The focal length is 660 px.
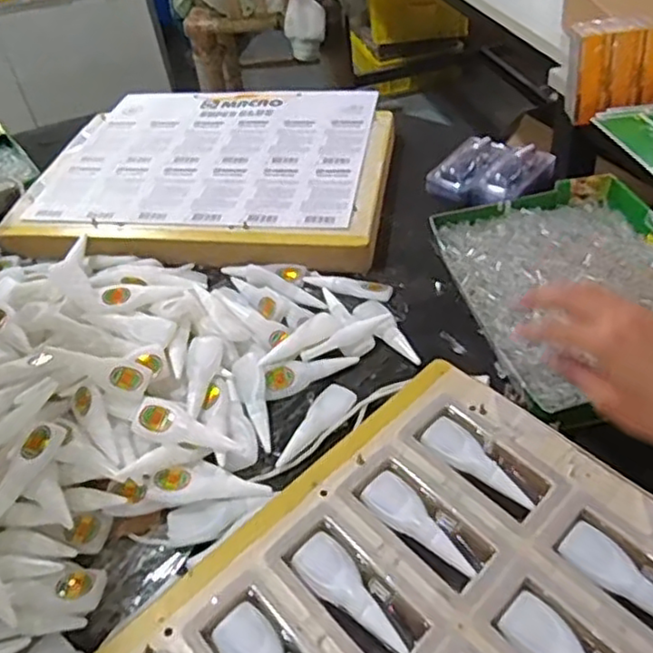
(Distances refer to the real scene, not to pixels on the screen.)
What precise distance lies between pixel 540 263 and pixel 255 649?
16.41 inches

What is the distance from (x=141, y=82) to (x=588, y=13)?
189.3 centimetres

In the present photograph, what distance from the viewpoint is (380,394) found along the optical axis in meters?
0.554

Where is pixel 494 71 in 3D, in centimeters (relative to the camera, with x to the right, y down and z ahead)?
(62.2, -94.7, 234.0)

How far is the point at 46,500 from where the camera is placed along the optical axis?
480 millimetres

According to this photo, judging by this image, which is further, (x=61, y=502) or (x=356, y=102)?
(x=356, y=102)

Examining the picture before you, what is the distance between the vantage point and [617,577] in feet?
1.381

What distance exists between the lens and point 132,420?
524 mm

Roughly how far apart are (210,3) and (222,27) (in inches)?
3.45

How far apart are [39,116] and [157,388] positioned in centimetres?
219.3

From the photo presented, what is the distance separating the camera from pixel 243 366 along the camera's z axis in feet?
1.883

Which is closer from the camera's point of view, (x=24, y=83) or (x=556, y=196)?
(x=556, y=196)

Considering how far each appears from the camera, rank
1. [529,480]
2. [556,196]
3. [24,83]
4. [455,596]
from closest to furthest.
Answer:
1. [455,596]
2. [529,480]
3. [556,196]
4. [24,83]

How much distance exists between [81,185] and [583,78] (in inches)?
24.47

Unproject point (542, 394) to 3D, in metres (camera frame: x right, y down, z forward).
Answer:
(0.170, 0.051, 0.533)

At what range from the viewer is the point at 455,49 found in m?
2.394

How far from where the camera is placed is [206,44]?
5.849 ft

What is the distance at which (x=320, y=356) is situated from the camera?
58.5 centimetres

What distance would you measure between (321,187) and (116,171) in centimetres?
25.7

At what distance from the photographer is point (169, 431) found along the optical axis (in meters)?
0.510

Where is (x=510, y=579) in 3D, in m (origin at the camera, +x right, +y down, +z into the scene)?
(0.110, 0.149, 0.420)

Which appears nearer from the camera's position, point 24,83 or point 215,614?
point 215,614

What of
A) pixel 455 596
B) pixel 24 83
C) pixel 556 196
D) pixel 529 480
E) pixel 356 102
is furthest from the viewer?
pixel 24 83
